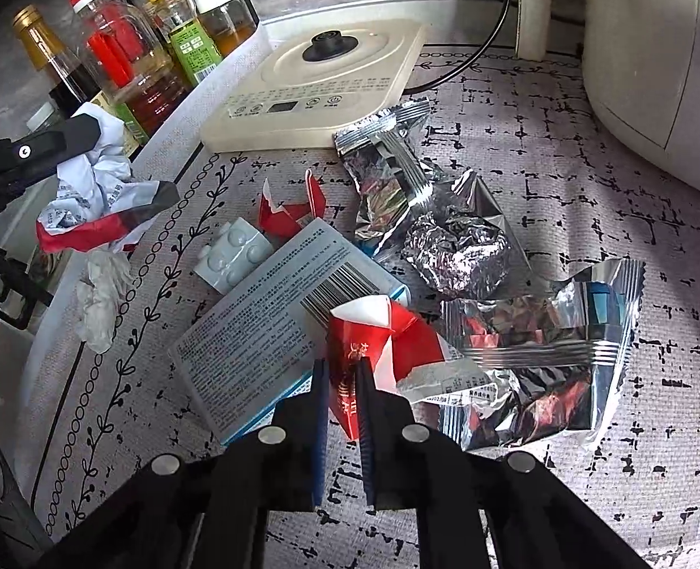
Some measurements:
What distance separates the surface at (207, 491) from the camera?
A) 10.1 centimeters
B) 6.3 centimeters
B
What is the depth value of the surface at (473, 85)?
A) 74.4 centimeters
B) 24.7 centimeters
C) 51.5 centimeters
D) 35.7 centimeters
B
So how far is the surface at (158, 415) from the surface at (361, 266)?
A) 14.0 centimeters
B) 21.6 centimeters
A
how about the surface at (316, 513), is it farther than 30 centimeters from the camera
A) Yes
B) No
B
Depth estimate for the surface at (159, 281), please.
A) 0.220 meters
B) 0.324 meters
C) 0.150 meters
A
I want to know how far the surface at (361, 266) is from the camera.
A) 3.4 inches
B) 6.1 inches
B
